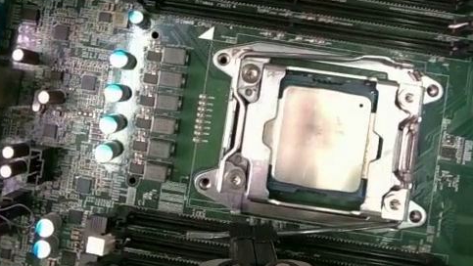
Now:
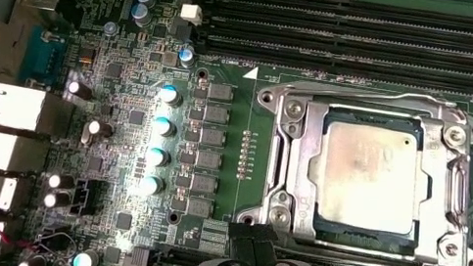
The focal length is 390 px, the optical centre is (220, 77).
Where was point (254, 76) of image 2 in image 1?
[210, 37]
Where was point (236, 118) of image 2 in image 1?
[192, 82]
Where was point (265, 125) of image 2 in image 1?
[222, 88]
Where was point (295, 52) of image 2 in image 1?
[252, 11]
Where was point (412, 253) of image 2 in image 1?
[358, 208]
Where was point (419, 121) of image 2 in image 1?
[375, 83]
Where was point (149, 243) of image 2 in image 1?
[110, 205]
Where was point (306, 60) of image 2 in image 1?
[264, 19]
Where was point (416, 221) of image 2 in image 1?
[365, 179]
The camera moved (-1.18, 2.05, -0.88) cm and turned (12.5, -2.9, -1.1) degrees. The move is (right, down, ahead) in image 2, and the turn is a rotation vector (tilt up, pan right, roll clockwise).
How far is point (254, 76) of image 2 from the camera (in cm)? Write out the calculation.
In image 1: (210, 37)
Lens distortion: small
Without the rotation = (210, 37) rotated by (-12.5, 2.9, 1.1) degrees = (230, 122)
Shift in y = 122 - 76 = 46 px
Pixels from centre = 122 - 77 = 45 px
Depth = (focal length * move down - pixels from centre * move ahead) / shift = (390 * 2.05 - 45 * (-0.88)) / 46 = (799.5 - (-39.6)) / 46 = 839.1 / 46 = 18.2 cm
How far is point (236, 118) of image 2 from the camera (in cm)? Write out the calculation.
In image 1: (192, 82)
Lens distortion: small
Without the rotation = (192, 82) rotated by (-12.5, 2.9, 1.1) degrees = (210, 168)
Shift in y = 168 - 118 = 50 px
Pixels from centre = 168 - 77 = 91 px
Depth = (focal length * move down - pixels from centre * move ahead) / shift = (390 * 2.05 - 91 * (-0.88)) / 50 = (799.5 - (-80.08)) / 50 = 879.58 / 50 = 17.6 cm
